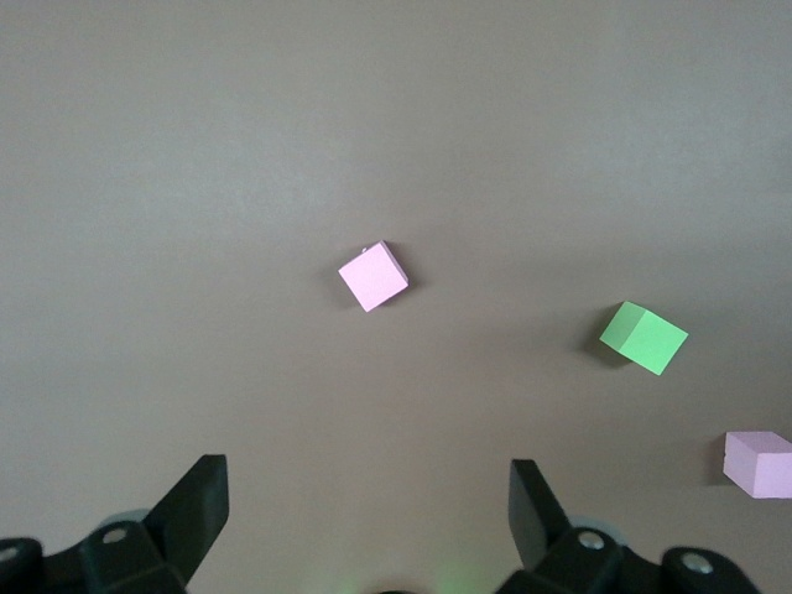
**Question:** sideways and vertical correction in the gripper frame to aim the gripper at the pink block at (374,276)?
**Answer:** To center the pink block at (374,276) on the tool axis, the gripper moves 2.0 centimeters left and 5.7 centimeters up.

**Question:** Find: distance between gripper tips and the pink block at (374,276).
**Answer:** Distance from the claw tips to the pink block at (374,276) is estimated at 40.6 centimeters.

